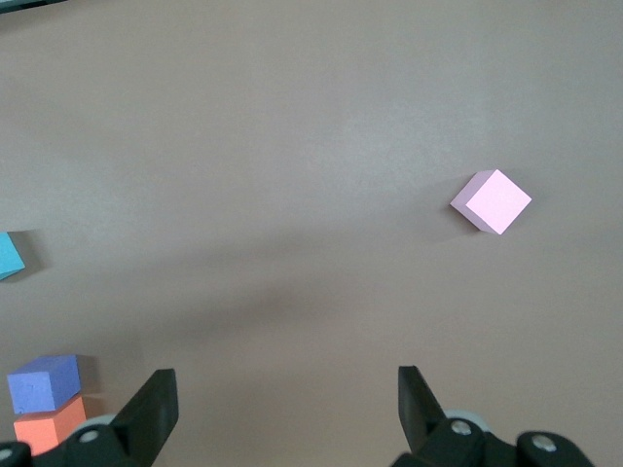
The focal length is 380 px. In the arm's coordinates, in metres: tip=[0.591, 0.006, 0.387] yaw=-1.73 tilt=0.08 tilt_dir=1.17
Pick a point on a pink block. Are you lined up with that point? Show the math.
Pink block: at (492, 201)
Where the gripper would land: (323, 249)
Gap right in the image ~ 0.215 m
Gap up in the image ~ 0.067 m
Image right, in the arm's axes = (cos(yaw), sin(yaw)) = (cos(-1.73), sin(-1.73)) = (-0.159, -0.987)
Image up, in the arm's axes = (-sin(yaw), cos(yaw)) = (0.987, -0.159)
Move = gap right * image right + gap up * image up = 0.215 * (-0.159, -0.987) + 0.067 * (0.987, -0.159) = (0.032, -0.223) m
New position = tip + move = (0.591, 0.006) + (0.032, -0.223) = (0.623, -0.217) m
Distance to move = sqrt(0.032**2 + (-0.223)**2) = 0.225 m
Lined up (within 0.02 m)? 0.225 >= 0.02, so no
